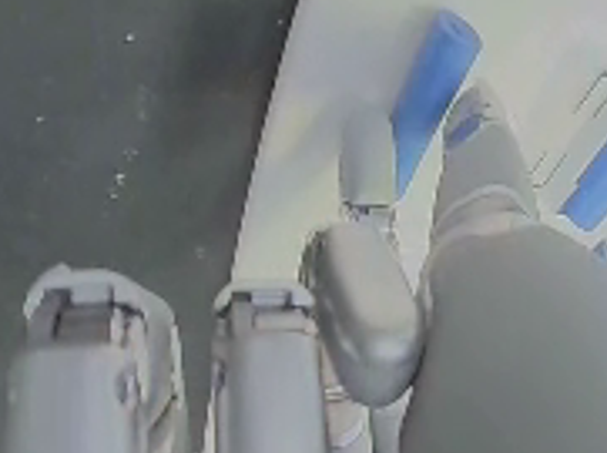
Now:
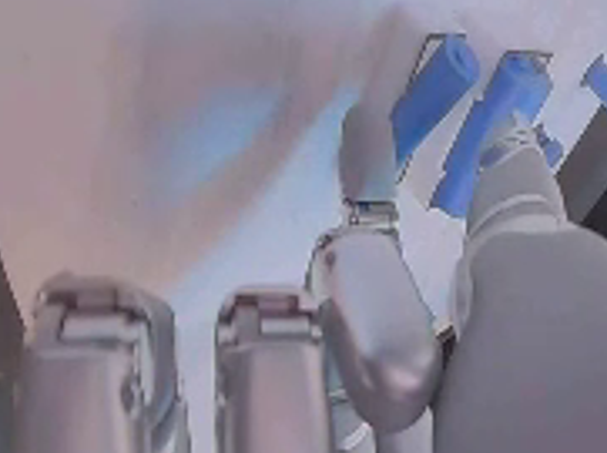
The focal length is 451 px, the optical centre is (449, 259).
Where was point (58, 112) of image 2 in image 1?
[376, 29]
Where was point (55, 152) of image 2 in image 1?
[358, 60]
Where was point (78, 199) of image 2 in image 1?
[353, 106]
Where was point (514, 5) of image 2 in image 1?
out of view
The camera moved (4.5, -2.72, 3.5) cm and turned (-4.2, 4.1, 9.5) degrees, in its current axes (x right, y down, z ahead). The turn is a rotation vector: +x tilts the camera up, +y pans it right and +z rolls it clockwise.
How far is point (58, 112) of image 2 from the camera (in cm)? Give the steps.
In image 1: (376, 29)
Lens distortion: too large to triangulate
Depth ≈ 7.0 cm
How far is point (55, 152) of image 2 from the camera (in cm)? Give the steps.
In image 1: (358, 60)
Lens distortion: too large to triangulate
Depth ≈ 7.4 cm
